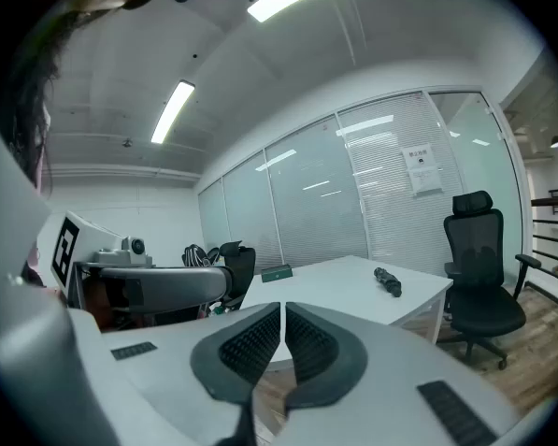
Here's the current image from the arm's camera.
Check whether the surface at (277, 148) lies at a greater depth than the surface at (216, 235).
No.
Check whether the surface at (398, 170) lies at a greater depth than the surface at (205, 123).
No.
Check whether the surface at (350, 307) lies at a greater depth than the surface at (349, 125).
No.
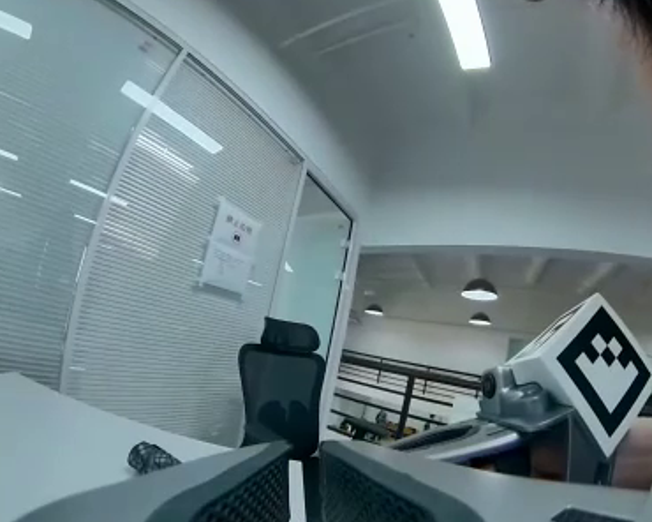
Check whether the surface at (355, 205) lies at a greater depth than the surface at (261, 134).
Yes.
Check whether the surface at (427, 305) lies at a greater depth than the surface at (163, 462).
Yes.
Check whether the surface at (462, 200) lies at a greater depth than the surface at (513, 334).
No.
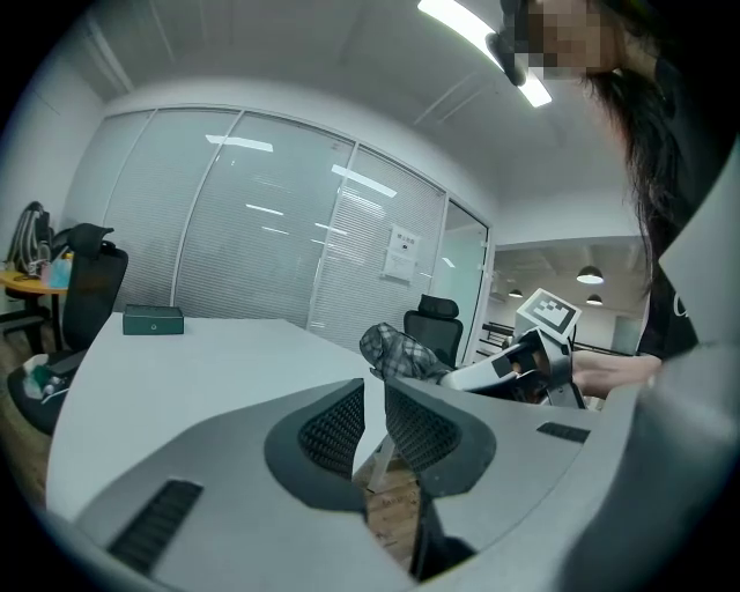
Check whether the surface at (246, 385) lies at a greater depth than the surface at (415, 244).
No.
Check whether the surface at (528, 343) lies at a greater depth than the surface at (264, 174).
No.
